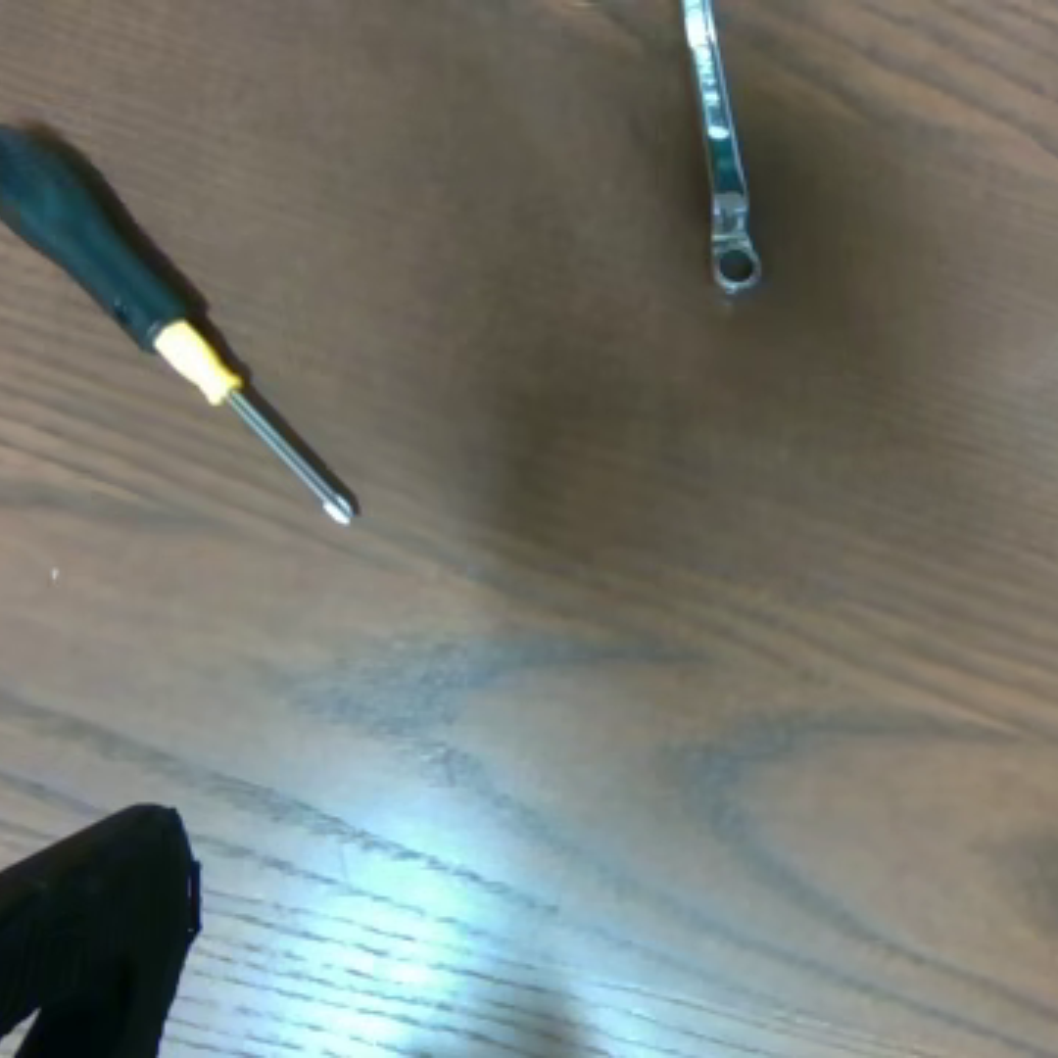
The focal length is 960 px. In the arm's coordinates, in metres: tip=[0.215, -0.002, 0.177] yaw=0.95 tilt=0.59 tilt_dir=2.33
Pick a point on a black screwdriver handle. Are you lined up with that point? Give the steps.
Black screwdriver handle: at (30, 180)
Going straight down, the gripper lands at: (576, 720)
Error right in the picture ≈ -0.155 m
Error up in the picture ≈ 0.148 m
Picture right, in the arm's axes = (cos(yaw), sin(yaw)) = (cos(0.95), sin(0.95)) = (0.582, 0.813)
Picture up, in the arm's axes = (-sin(yaw), cos(yaw)) = (-0.813, 0.582)
Move = error right × picture right + error up × picture up = -0.155 × (0.582, 0.813) + 0.148 × (-0.813, 0.582) = (-0.211, -0.040) m
Target = tip + move = (0.215, -0.002) + (-0.211, -0.040) = (0.004, -0.042) m
Length of the move = √((-0.211)² + (-0.040)²) = 0.215 m
Lined up (within 0.02 m)? 0.215 ≥ 0.02, so no
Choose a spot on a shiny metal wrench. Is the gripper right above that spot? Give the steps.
Shiny metal wrench: at (730, 245)
Going straight down, the gripper lands at: (576, 720)
Error right in the picture ≈ 0.044 m
Error up in the picture ≈ 0.145 m
Picture right, in the arm's axes = (cos(yaw), sin(yaw)) = (cos(0.95), sin(0.95)) = (0.582, 0.813)
Picture up, in the arm's axes = (-sin(yaw), cos(yaw)) = (-0.813, 0.582)
Move = error right × picture right + error up × picture up = 0.044 × (0.582, 0.813) + 0.145 × (-0.813, 0.582) = (-0.092, 0.120) m
Target = tip + move = (0.215, -0.002) + (-0.092, 0.120) = (0.123, 0.118) m
Length of the move = √((-0.092)² + 0.120²) = 0.151 m
Lined up (within 0.02 m)? 0.151 ≥ 0.02, so no
